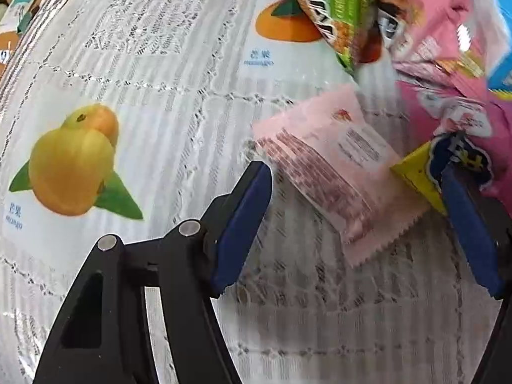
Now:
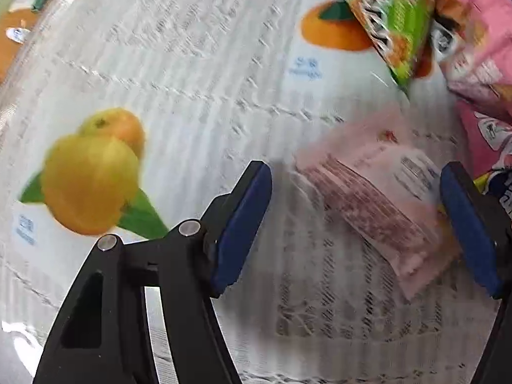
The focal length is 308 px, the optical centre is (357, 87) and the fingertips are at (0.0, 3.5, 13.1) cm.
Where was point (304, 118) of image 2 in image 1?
[257, 102]
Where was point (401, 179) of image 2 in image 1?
[346, 148]
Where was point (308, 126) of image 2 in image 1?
[260, 108]
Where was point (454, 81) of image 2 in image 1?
[398, 61]
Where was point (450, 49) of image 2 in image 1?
[396, 34]
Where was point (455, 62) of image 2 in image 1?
[397, 43]
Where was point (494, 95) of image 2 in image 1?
[439, 71]
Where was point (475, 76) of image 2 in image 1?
[417, 54]
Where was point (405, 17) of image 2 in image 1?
[344, 5]
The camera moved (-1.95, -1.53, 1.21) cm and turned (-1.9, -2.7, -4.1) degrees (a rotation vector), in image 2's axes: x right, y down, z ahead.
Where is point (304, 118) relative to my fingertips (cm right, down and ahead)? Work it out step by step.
In image 1: (257, 102)
Lens distortion: small
Corrected for the turn = (257, 102) rotated by (1.9, 2.7, 4.1) degrees = (272, 85)
Shift in y = 85 - 118 = -33 px
Pixels from centre = 85 - 87 = -2 px
Depth = (focal length · move down - pixels from centre · move ahead) / shift = (308 · (-1.53) - (-2) · 1.21) / (-33) = (-471.24 - (-2.42)) / (-33) = -468.82 / (-33) = 14.2 cm
Right of the camera = (x - centre x) · depth / focal length = (304 - 357) · 14.2 / 308 = -2.4 cm
Down from the camera = (y - centre y) · depth / focal length = (118 - 87) · 14.2 / 308 = 1.4 cm
From the fingertips = (right, down, depth) - fingertips = (-2.4, 1.4, 14.2) - (0.0, 3.5, 13.1) = (-2.4, -2.1, 1.1) cm
Between the fingers? no
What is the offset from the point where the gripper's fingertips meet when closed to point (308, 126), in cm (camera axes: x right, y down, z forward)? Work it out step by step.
In image 1: (260, 108)
Lens distortion: small
Corrected for the turn = (260, 108) rotated by (1.9, 2.7, 4.1) degrees = (275, 91)
Shift in y = 91 - 126 = -35 px
Pixels from centre = 91 - 87 = 4 px
Depth = (focal length · move down - pixels from centre · move ahead) / shift = (308 · (-1.53) - 4 · 1.21) / (-35) = (-471.24 - 4.84) / (-35) = -476.08 / (-35) = 13.6 cm
Right of the camera = (x - centre x) · depth / focal length = (308 - 357) · 13.6 / 308 = -2.2 cm
Down from the camera = (y - centre y) · depth / focal length = (126 - 87) · 13.6 / 308 = 1.7 cm
From the fingertips = (right, down, depth) - fingertips = (-2.2, 1.7, 13.6) - (0.0, 3.5, 13.1) = (-2.2, -1.8, 0.5) cm
Between the fingers? maybe
